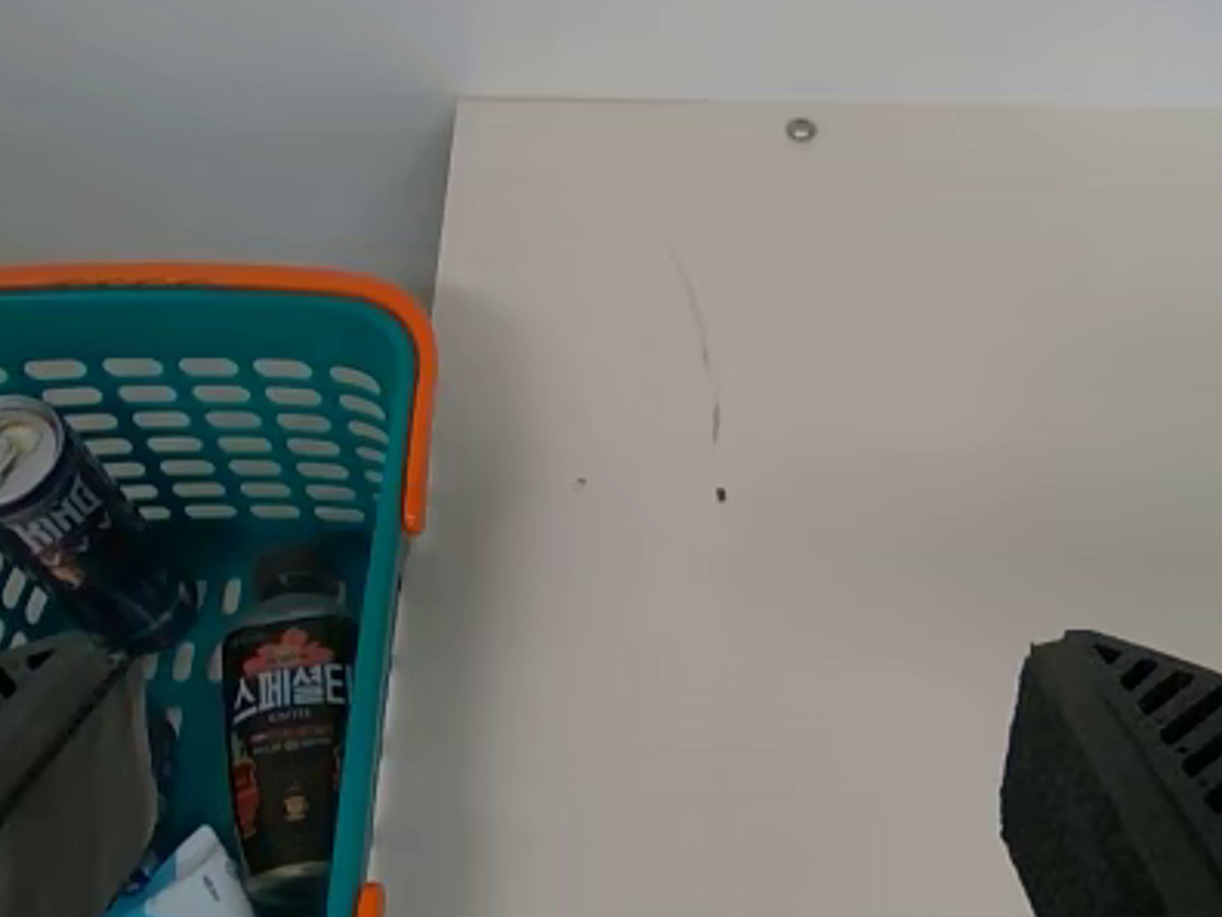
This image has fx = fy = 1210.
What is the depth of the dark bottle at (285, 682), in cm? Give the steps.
Actual size ≈ 17.0 cm
Endpoints: (264, 900), (299, 546)
Apparent size = sqrt((299 - 264)^2 + (900 - 546)^2) = 356 px
Depth = focal length * actual size / apparent size = 1210 * 17.0 / 356 = 57.8 cm
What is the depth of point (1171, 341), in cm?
53.4
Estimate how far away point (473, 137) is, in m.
0.582
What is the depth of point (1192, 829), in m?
0.087
